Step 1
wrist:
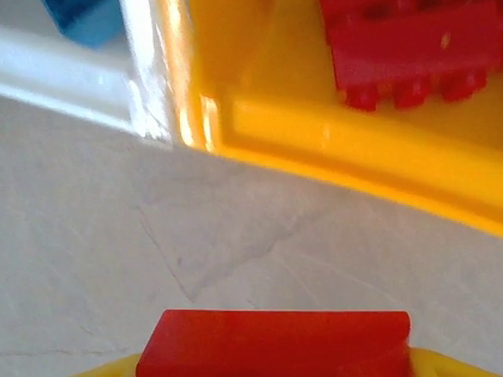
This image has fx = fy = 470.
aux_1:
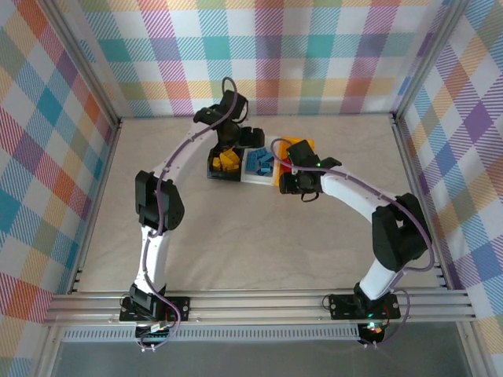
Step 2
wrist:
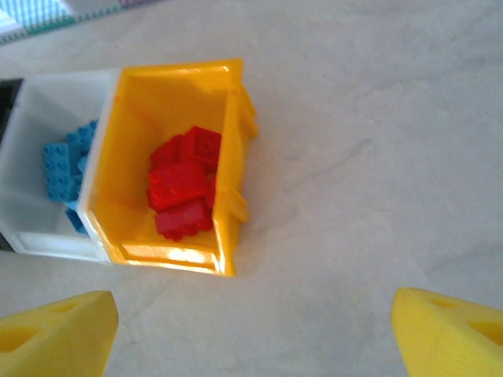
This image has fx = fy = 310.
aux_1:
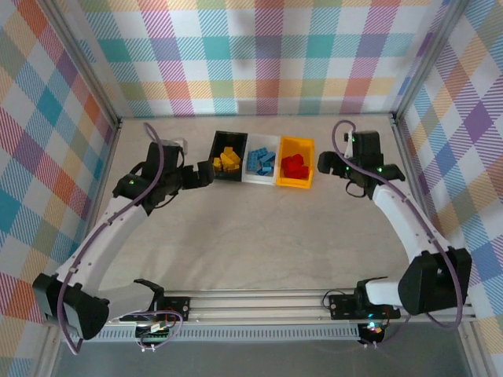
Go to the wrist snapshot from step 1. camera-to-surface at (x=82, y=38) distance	173 mm
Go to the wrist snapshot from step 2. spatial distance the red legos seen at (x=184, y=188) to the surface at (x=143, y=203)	69 mm
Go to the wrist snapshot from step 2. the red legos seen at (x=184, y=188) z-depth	273 mm
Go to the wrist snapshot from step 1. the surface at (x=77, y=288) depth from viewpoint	197 mm
